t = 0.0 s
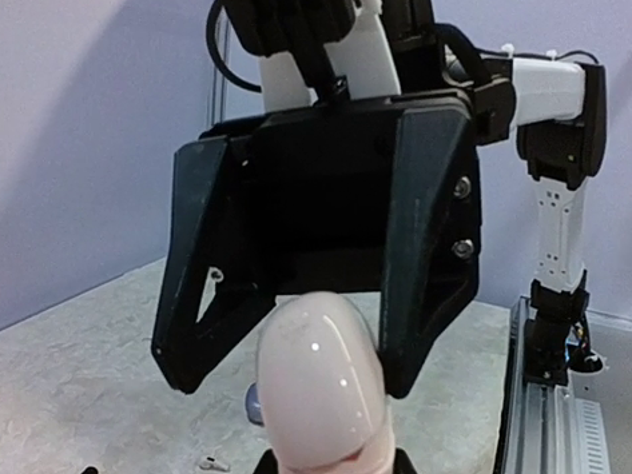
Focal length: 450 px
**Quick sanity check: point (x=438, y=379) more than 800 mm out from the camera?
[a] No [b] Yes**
a

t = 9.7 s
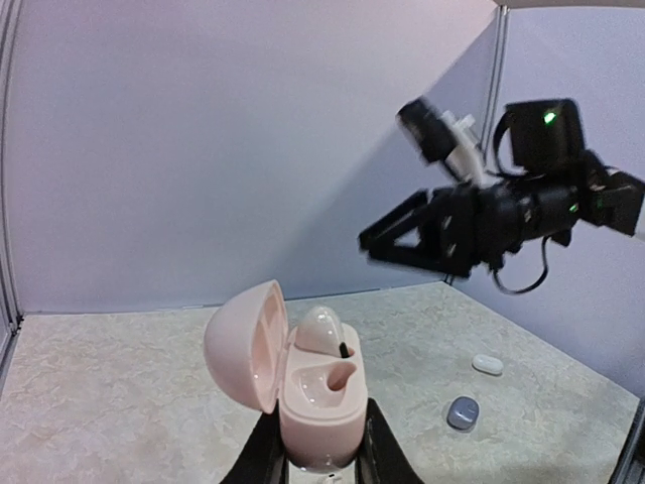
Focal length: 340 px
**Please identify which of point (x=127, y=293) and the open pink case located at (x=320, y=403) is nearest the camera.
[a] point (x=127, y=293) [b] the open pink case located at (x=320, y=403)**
b

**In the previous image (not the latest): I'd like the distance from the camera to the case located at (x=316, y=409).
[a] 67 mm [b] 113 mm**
a

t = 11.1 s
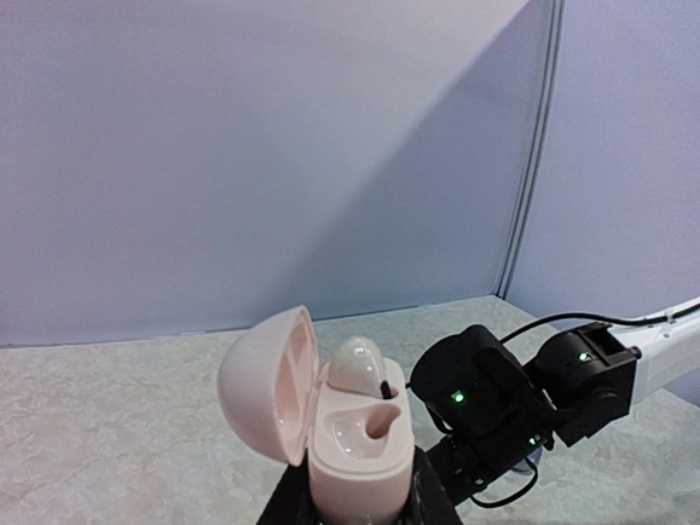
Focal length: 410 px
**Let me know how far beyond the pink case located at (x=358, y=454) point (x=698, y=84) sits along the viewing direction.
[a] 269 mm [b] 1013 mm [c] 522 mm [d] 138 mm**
c

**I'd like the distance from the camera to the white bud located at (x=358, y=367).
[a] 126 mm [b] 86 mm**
b

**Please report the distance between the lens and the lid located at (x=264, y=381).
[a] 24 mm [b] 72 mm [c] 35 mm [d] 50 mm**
b

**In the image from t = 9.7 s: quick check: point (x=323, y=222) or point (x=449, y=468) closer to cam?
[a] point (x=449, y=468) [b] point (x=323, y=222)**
a

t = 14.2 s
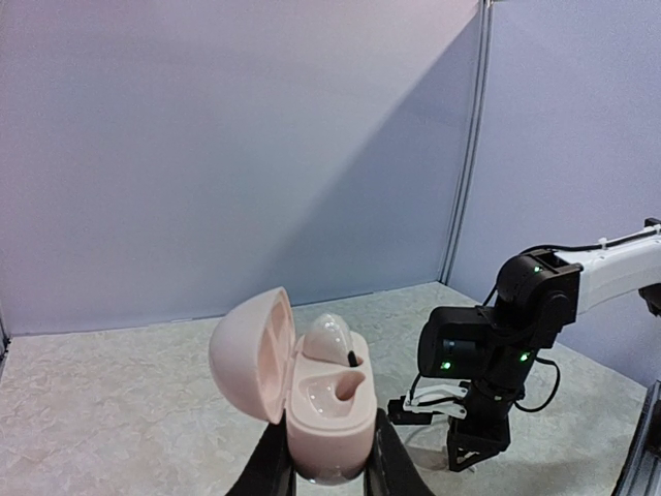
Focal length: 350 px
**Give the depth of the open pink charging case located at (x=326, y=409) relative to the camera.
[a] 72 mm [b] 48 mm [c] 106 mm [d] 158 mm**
a

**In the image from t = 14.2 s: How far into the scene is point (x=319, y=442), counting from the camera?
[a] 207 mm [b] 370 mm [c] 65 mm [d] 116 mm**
c

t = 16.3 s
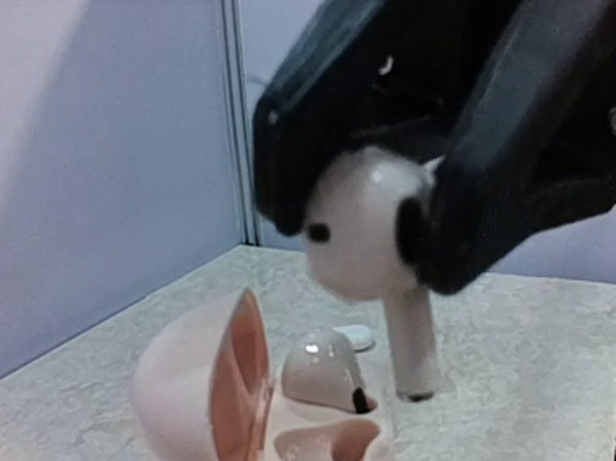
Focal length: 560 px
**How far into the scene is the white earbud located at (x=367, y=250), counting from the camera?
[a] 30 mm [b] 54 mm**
b

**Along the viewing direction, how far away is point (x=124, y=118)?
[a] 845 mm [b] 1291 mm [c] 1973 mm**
a

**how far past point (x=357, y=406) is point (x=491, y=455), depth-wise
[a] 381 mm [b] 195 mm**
a

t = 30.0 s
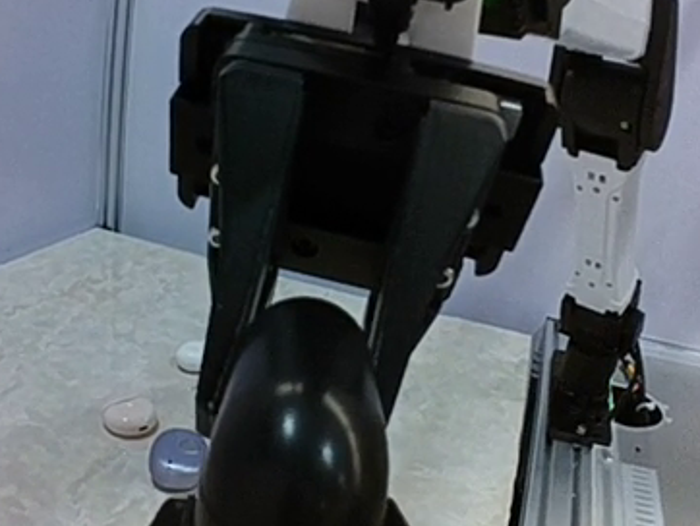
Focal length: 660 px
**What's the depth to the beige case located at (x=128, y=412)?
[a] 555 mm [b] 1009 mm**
a

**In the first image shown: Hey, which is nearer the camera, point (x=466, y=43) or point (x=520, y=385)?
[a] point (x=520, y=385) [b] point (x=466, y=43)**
b

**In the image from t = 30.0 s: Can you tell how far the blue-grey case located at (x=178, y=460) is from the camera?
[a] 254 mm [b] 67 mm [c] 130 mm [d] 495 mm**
d

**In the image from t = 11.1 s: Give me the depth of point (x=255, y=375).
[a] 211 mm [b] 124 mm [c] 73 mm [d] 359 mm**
c

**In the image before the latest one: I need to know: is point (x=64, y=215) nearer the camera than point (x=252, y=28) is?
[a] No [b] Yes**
b

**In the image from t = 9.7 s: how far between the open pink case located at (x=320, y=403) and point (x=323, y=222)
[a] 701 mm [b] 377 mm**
a

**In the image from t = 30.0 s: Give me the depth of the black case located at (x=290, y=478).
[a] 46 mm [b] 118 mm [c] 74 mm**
c

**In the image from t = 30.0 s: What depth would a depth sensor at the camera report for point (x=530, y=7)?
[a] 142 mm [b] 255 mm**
b

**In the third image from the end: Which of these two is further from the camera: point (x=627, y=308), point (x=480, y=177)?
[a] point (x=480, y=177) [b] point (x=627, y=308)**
a

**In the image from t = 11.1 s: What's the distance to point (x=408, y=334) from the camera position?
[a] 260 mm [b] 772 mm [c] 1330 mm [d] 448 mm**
b

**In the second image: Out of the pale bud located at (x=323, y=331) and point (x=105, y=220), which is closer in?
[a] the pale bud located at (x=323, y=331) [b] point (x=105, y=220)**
a

